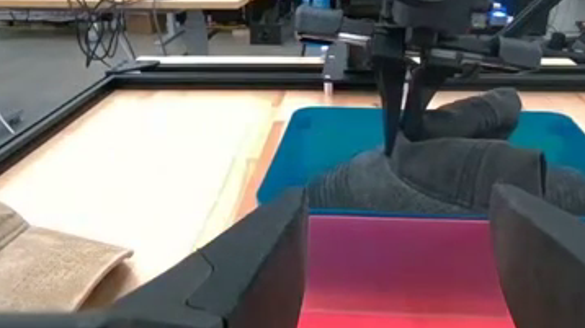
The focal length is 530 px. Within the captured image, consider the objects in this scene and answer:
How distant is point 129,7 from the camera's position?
2.078m

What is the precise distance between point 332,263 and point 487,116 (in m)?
0.176

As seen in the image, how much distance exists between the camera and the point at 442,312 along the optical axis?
35.1 centimetres

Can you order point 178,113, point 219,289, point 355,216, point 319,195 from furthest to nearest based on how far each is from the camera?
point 178,113
point 319,195
point 355,216
point 219,289

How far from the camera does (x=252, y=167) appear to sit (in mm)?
589

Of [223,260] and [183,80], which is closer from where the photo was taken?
[223,260]

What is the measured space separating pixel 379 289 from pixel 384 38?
17.2 centimetres

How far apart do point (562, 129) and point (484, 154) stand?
157 millimetres

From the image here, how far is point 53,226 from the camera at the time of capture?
1.647 ft

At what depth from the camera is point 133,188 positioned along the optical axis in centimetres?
56.0

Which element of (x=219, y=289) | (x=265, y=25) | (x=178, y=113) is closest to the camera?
(x=219, y=289)

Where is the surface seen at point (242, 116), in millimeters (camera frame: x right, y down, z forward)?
(-66, -66, 738)

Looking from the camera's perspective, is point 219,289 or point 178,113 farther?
point 178,113

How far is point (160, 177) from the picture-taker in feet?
1.903

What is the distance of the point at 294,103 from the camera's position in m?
0.778

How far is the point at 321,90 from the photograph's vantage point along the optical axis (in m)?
0.818

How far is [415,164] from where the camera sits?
369 millimetres

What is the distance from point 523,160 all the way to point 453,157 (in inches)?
1.83

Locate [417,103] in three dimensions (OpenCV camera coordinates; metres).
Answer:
(0.093, -0.045, 0.382)

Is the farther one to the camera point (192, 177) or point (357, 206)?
point (192, 177)

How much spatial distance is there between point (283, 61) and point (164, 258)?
0.524 metres

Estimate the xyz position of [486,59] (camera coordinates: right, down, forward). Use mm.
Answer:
(139, -75, 363)

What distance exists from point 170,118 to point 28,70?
3810 millimetres
